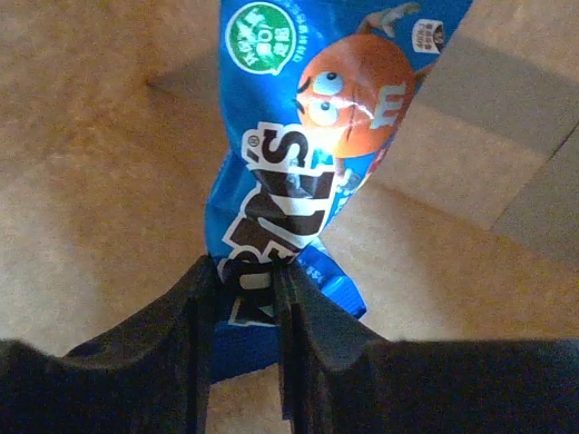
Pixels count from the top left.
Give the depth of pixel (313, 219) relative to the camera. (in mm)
119 mm
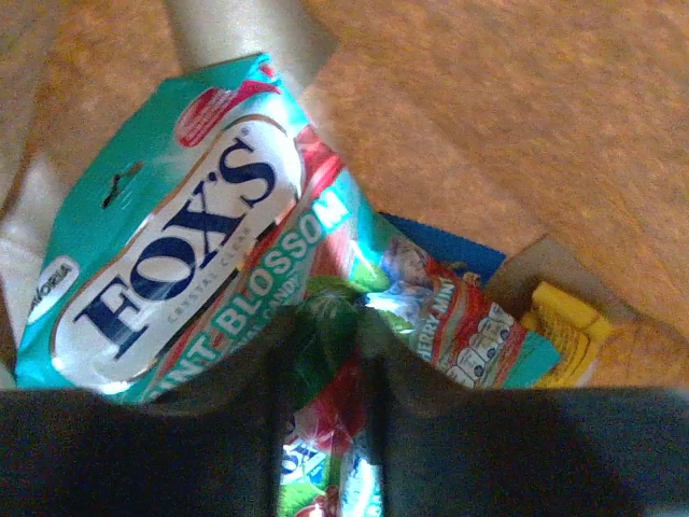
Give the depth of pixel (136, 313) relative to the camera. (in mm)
120 mm
